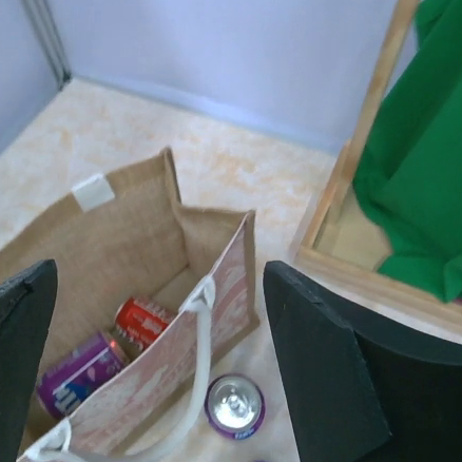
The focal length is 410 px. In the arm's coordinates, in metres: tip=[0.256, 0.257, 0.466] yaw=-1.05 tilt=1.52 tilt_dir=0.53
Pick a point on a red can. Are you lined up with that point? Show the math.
Red can: pixel (141, 325)
Going straight down, the gripper lands at: (209, 448)
Offset right in the picture ≈ -0.078 m
Offset up in the picture ≈ 0.133 m
Picture right, in the arm's axes = (cos(yaw), sin(yaw)) = (cos(-1.05), sin(-1.05)) = (0.498, -0.867)
Picture up, in the arm's axes = (-sin(yaw), cos(yaw)) = (0.867, 0.498)
Move = offset right · picture right + offset up · picture up = -0.078 · (0.498, -0.867) + 0.133 · (0.867, 0.498) = (0.076, 0.134) m
Target = tip + move = (0.256, 0.257) + (0.076, 0.134) = (0.332, 0.391) m
Length of the move = √(0.076² + 0.134²) = 0.154 m
Lined up (within 0.02 m)? 0.154 ≥ 0.02, so no
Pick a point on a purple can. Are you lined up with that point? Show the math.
Purple can: pixel (79, 381)
Going straight down, the gripper lands at: (209, 448)
Offset right in the picture ≈ -0.153 m
Offset up in the picture ≈ 0.067 m
Picture right, in the arm's axes = (cos(yaw), sin(yaw)) = (cos(-1.05), sin(-1.05)) = (0.498, -0.867)
Picture up, in the arm's axes = (-sin(yaw), cos(yaw)) = (0.867, 0.498)
Move = offset right · picture right + offset up · picture up = -0.153 · (0.498, -0.867) + 0.067 · (0.867, 0.498) = (-0.018, 0.166) m
Target = tip + move = (0.256, 0.257) + (-0.018, 0.166) = (0.238, 0.423) m
Length of the move = √((-0.018)² + 0.166²) = 0.167 m
Lined up (within 0.02 m)? 0.167 ≥ 0.02, so no
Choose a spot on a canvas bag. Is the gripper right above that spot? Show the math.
Canvas bag: pixel (122, 232)
Going straight down, the gripper lands at: (209, 448)
Offset right in the picture ≈ -0.085 m
Offset up in the picture ≈ 0.207 m
Picture right, in the arm's axes = (cos(yaw), sin(yaw)) = (cos(-1.05), sin(-1.05)) = (0.498, -0.867)
Picture up, in the arm's axes = (-sin(yaw), cos(yaw)) = (0.867, 0.498)
Move = offset right · picture right + offset up · picture up = -0.085 · (0.498, -0.867) + 0.207 · (0.867, 0.498) = (0.137, 0.177) m
Target = tip + move = (0.256, 0.257) + (0.137, 0.177) = (0.393, 0.434) m
Length of the move = √(0.137² + 0.177²) = 0.224 m
Lined up (within 0.02 m)? 0.224 ≥ 0.02, so no
